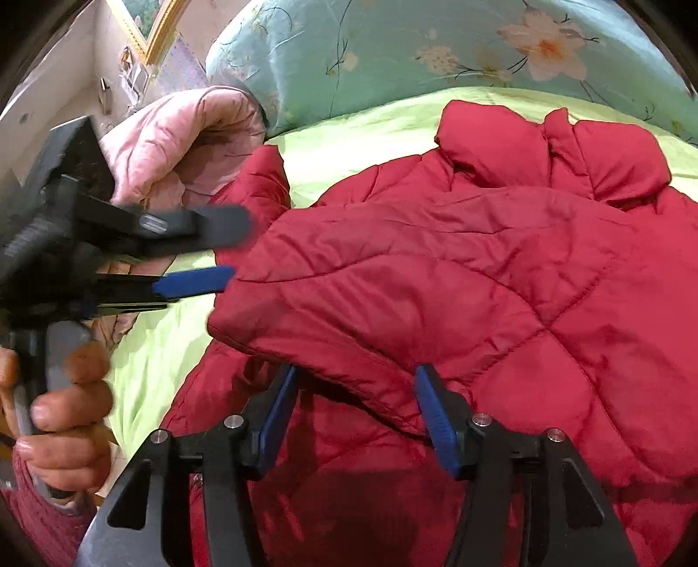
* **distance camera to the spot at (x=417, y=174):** 22.6 centimetres.
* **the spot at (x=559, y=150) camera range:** 15.2 centimetres.
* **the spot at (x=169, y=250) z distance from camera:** 8.0 centimetres.
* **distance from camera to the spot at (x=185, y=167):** 44.9 centimetres.
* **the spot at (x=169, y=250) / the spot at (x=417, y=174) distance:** 21.6 centimetres.
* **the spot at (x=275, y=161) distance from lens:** 26.1 centimetres.
